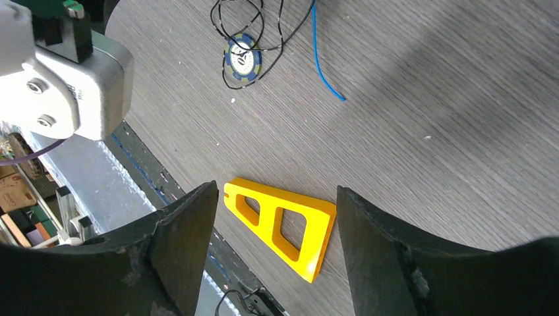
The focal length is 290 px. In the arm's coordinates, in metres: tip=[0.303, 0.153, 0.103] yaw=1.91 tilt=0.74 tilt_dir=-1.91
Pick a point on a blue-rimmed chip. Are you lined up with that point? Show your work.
Blue-rimmed chip: pixel (243, 62)
Spot straight below the gripper: (347, 139)
Error right in the image ≈ -0.100 m
Error up in the image ≈ 0.050 m
Image right, in the arm's axes = (cos(yaw), sin(yaw)) = (cos(1.91), sin(1.91)) = (-0.333, 0.943)
Image up, in the arm's axes = (-sin(yaw), cos(yaw)) = (-0.943, -0.333)
Move = error right × image right + error up × image up = -0.100 × (-0.333, 0.943) + 0.050 × (-0.943, -0.333) = (-0.014, -0.111) m
New position = tip + move = (0.303, 0.153) + (-0.014, -0.111) = (0.289, 0.042) m
Length of the move = √((-0.014)² + (-0.111)²) = 0.112 m
Lined up (within 0.02 m)? 0.112 ≥ 0.02, so no
